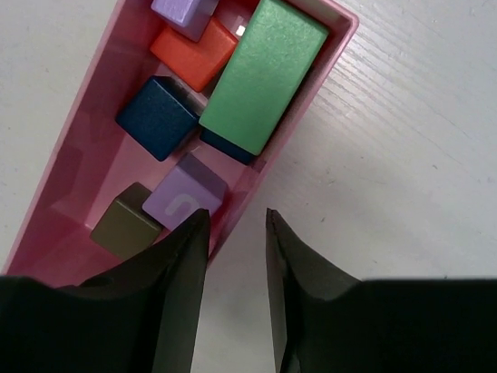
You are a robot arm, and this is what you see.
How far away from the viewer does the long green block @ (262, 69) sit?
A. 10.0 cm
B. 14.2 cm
B
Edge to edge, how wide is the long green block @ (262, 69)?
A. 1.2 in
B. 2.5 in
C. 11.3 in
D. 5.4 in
A
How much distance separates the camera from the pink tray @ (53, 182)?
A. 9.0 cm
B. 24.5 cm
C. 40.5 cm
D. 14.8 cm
D
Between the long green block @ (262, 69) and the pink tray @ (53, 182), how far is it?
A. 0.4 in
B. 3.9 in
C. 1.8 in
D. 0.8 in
B
